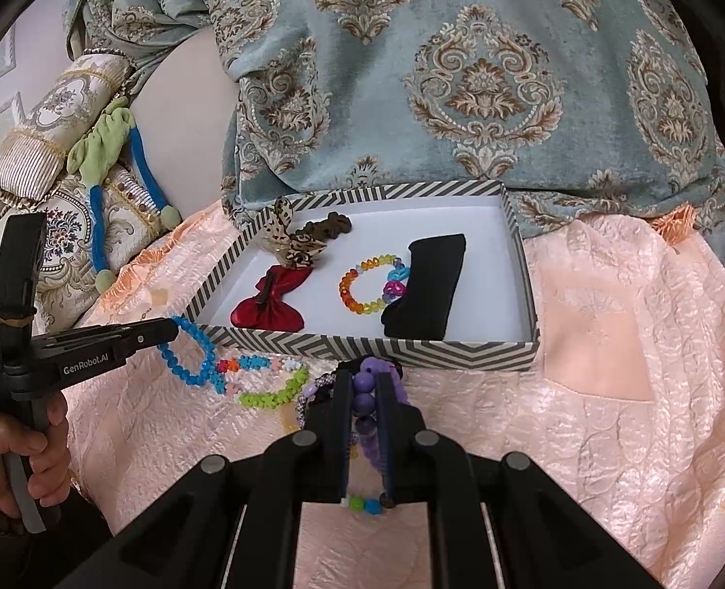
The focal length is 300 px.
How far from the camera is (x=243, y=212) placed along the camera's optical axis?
496 mm

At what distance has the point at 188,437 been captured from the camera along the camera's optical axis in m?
0.20

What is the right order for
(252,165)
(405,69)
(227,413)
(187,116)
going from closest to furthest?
(227,413)
(405,69)
(252,165)
(187,116)

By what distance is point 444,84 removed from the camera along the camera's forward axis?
1.011ft

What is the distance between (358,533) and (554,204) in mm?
373

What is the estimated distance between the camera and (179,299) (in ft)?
1.25

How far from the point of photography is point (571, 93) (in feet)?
0.76

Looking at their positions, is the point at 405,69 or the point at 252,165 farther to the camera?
the point at 252,165

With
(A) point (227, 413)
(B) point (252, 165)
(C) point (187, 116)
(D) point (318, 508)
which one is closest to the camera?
(D) point (318, 508)

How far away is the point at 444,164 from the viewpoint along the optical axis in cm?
34.8

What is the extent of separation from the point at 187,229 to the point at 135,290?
0.21 metres

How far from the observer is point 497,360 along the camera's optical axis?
0.18 m

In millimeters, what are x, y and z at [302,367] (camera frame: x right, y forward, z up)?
(-49, 233, -60)

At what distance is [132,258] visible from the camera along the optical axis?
0.64 m

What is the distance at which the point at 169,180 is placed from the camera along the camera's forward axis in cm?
68.3

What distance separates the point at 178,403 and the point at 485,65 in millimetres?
523

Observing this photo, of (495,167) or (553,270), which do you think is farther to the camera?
(495,167)

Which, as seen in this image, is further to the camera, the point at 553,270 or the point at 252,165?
the point at 252,165

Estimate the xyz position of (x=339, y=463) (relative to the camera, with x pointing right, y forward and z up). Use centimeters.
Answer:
(-0.6, 6.7, -4.3)

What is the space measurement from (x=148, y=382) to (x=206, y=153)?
0.57 metres

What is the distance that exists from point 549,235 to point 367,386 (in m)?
0.29

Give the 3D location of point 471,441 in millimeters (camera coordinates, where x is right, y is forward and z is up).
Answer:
(68, 158, -91)

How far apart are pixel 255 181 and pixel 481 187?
373mm
